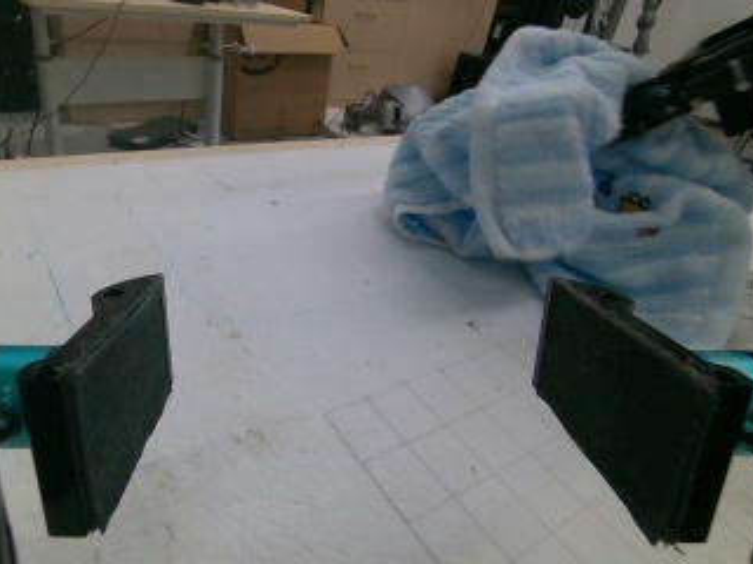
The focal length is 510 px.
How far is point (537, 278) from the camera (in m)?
0.289
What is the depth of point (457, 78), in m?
3.035
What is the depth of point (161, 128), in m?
2.265
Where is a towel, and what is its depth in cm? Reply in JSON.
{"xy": [516, 186], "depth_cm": 25.7}
